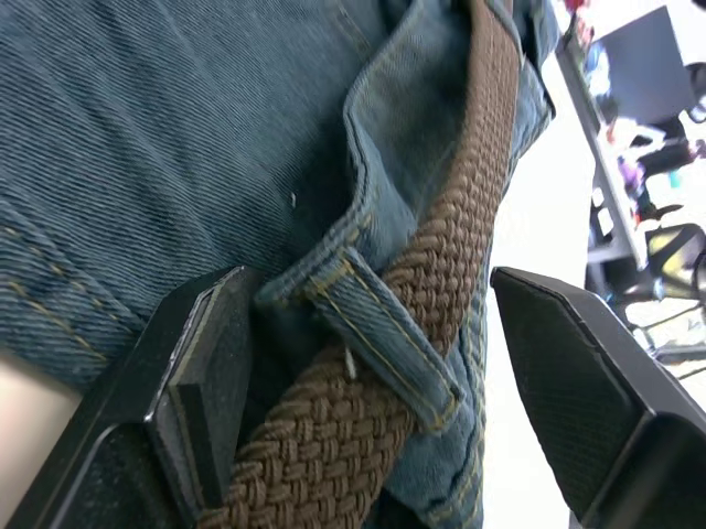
The camera depth at the denim shorts at (166,153) is 0.088 meters.
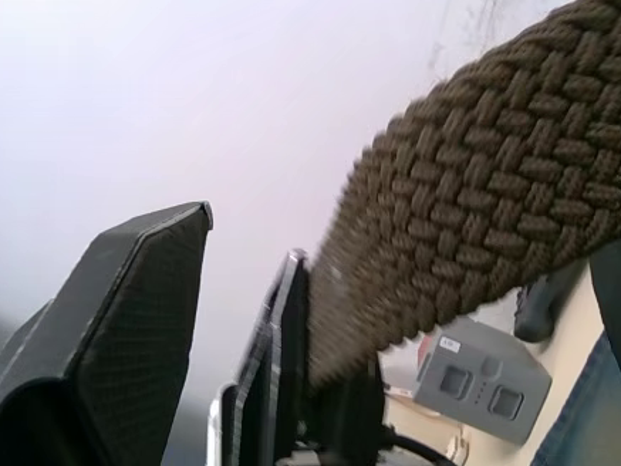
The camera depth at the brown braided belt at (552,168) is 0.062 meters.
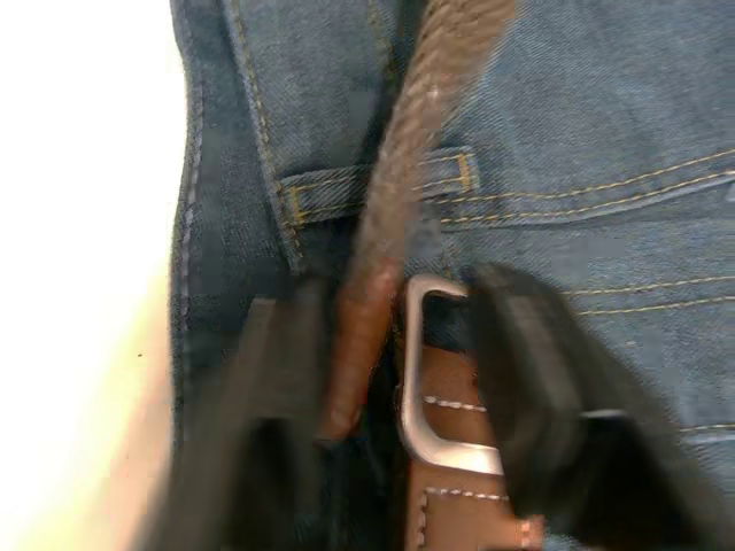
The camera depth at the buckle at (412,379) is 0.092 meters.
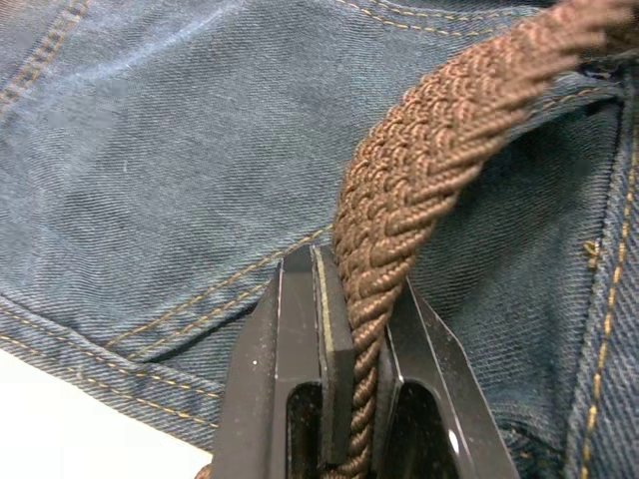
The camera depth at pixel (306,298) is 0.067 meters.
